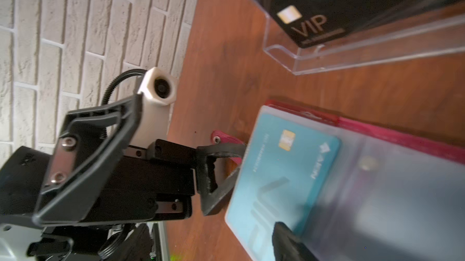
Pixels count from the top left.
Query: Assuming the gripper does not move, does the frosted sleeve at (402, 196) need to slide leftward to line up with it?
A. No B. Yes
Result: B
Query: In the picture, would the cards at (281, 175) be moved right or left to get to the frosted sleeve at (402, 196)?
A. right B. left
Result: A
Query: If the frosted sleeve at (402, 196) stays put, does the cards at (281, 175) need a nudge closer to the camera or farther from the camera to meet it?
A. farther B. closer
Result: B
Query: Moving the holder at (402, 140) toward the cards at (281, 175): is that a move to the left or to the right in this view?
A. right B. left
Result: B
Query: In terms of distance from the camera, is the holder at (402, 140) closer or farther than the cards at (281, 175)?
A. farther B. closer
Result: B
